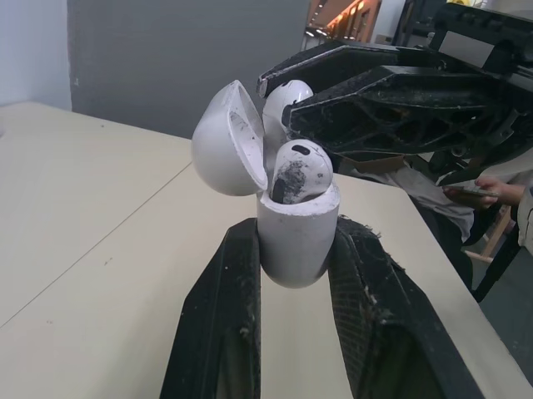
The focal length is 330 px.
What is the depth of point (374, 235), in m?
0.080
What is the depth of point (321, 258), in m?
0.081
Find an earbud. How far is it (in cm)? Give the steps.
Position in the image: (302, 169)
Endpoints: (299, 203), (307, 141)
Span in the image = √((307 − 299)² + (203 − 141)²) = 63 px
True span ≈ 1.5 cm
Distance = focal length × true span / span in the image = 330 × 1.5 / 63 = 7.9 cm
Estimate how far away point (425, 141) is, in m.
0.108
